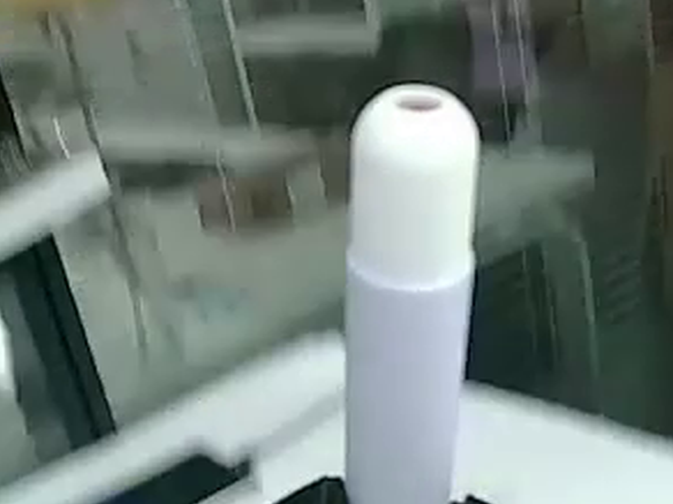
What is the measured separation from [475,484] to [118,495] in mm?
214

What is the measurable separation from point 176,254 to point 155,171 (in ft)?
0.210

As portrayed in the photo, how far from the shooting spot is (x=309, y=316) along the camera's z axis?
89.4 centimetres

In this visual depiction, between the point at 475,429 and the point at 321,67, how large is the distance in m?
0.369

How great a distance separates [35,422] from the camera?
73.5 cm

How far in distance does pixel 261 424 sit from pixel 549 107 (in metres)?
0.514

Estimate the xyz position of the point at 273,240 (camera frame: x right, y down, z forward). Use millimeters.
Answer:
(-51, -9, 860)

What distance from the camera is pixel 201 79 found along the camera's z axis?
80.0cm

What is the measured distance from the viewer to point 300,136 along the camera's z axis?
86.1cm

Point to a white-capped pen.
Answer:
[413,270]

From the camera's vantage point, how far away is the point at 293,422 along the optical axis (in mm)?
661

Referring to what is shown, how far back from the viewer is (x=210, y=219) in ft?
2.694

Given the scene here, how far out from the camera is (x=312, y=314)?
35.25 inches

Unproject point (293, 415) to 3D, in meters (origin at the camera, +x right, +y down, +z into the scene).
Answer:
(-0.028, 0.106, 0.672)

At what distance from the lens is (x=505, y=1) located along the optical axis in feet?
3.196
